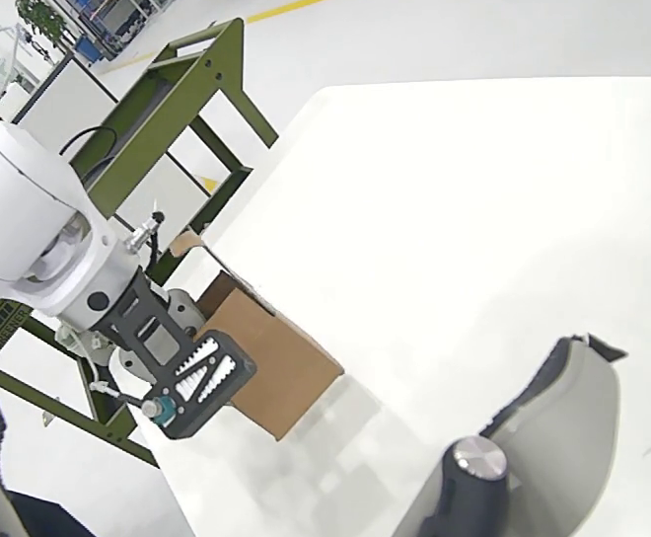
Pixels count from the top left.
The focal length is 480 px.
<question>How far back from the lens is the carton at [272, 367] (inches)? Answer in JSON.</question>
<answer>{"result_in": 14.3}</answer>
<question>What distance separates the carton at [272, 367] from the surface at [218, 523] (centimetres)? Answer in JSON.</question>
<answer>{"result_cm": 20.7}</answer>
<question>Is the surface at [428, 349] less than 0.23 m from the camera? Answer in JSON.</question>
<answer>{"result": false}</answer>
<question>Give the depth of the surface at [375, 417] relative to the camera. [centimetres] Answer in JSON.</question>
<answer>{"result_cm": 42.2}</answer>
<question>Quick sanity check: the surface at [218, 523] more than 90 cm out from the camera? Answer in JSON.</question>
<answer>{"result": false}</answer>
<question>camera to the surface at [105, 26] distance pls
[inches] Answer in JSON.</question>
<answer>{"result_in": 201.3}</answer>
